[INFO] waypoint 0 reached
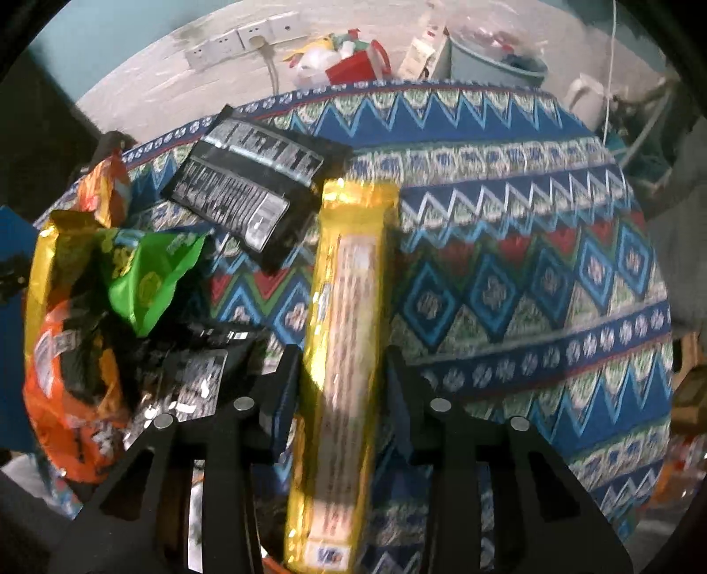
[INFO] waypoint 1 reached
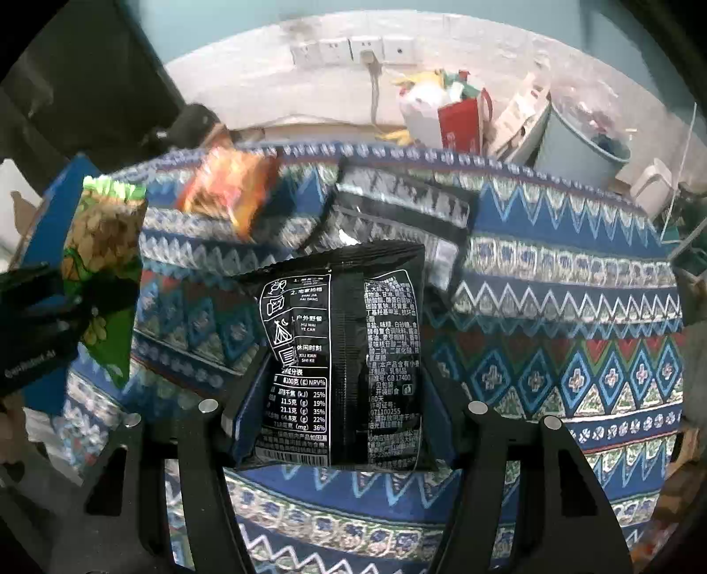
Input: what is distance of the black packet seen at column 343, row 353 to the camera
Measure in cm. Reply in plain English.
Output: The depth is 9.6 cm.
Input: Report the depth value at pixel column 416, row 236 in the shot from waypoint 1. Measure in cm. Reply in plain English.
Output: 16.5 cm or so.
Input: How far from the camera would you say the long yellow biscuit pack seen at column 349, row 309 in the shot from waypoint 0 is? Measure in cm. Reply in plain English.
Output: The camera is 10.5 cm from the long yellow biscuit pack seen at column 349, row 309 in the shot from waypoint 0.
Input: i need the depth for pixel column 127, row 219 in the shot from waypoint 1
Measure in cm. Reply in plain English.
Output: Estimated at 11.4 cm.
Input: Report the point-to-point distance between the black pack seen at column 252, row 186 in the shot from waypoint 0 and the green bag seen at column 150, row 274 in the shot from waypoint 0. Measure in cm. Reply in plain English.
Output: Best guess: 8.1 cm.
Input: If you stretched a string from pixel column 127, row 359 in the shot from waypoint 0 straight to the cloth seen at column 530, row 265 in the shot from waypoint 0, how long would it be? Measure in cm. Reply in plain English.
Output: About 23.7 cm.
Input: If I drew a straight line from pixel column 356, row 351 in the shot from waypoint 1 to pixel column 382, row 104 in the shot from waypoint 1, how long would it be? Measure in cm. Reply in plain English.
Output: 80.9 cm or so.
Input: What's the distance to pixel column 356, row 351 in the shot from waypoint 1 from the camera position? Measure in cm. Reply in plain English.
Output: Pixel column 356, row 351 in the shot from waypoint 1 sits about 9.7 cm away.
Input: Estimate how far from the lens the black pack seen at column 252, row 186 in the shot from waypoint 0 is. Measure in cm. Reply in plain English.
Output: Depth: 14.4 cm.
